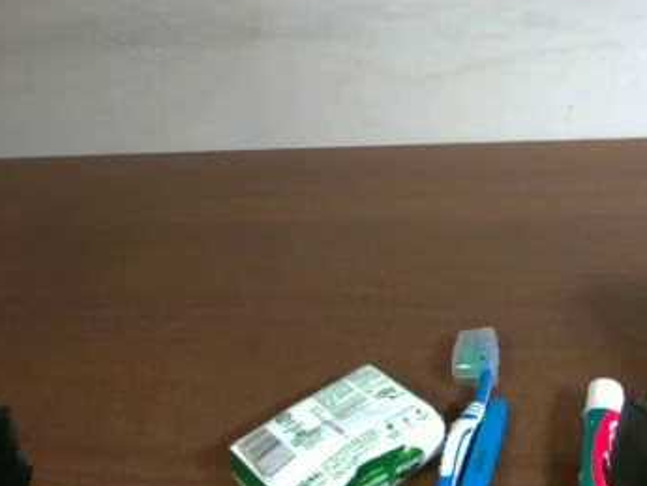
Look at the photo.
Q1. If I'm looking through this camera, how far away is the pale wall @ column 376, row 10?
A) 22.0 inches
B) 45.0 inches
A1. A)

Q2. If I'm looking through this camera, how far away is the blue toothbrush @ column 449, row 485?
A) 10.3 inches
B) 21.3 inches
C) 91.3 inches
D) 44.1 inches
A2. A)

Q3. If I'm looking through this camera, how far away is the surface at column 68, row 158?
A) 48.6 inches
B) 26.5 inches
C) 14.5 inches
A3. B)

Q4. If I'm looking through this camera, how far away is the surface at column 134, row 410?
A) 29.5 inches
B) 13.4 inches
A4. B)

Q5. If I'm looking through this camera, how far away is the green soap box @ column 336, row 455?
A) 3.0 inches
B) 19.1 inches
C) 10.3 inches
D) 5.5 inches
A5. C)

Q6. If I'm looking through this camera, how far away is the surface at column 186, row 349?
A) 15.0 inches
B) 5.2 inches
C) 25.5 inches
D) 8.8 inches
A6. A)

